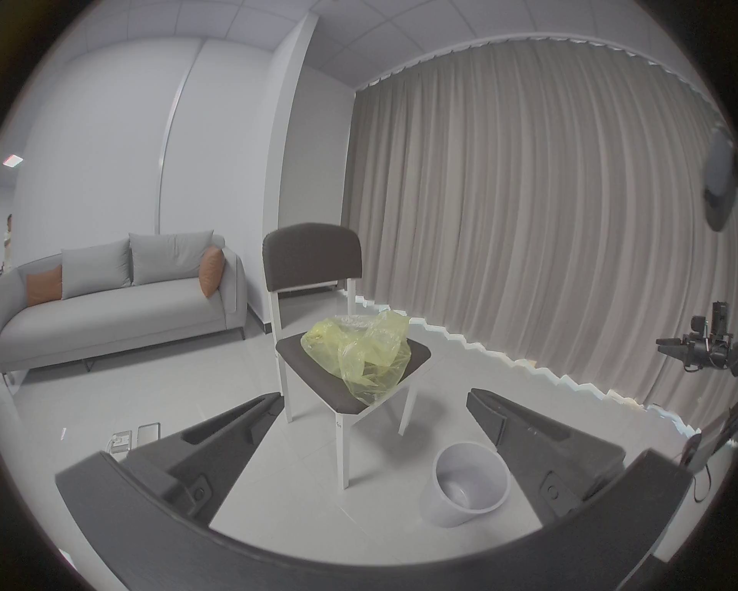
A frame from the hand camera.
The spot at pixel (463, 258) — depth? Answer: approximately 1.520 m
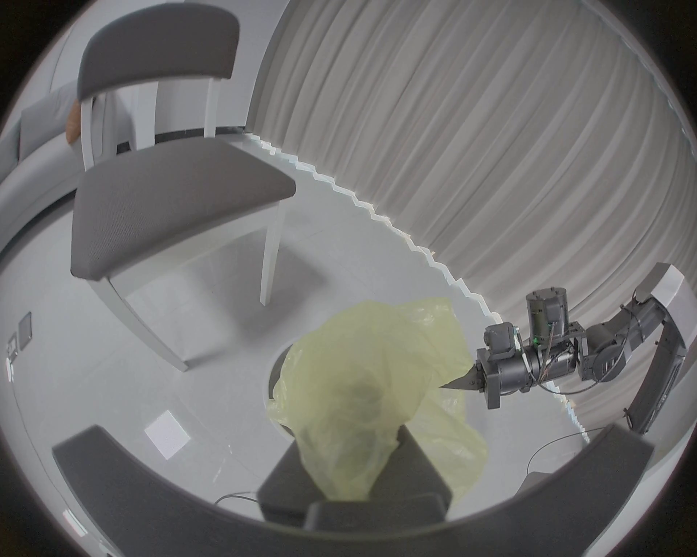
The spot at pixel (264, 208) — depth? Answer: approximately 0.324 m
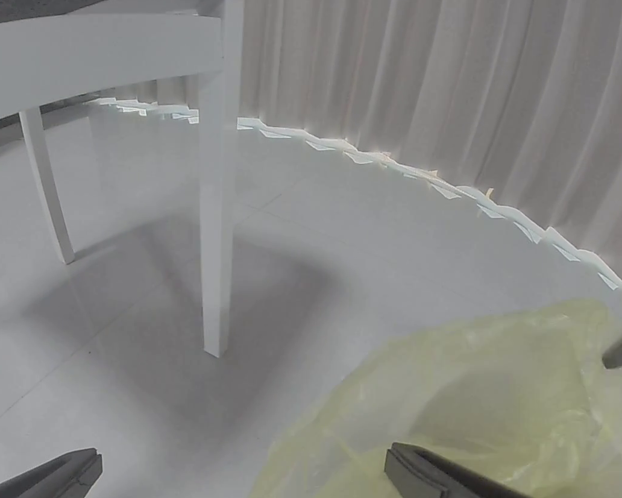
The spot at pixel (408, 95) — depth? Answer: approximately 1.145 m
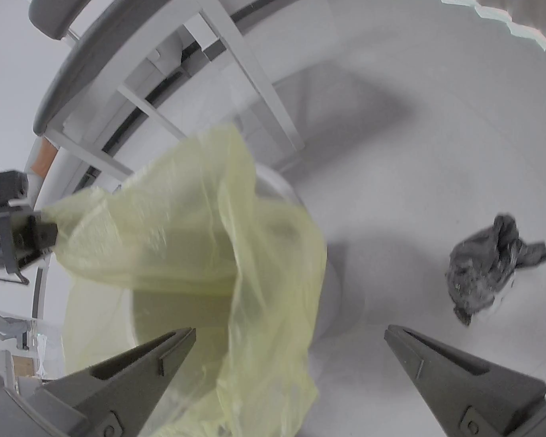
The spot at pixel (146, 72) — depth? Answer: approximately 1.048 m
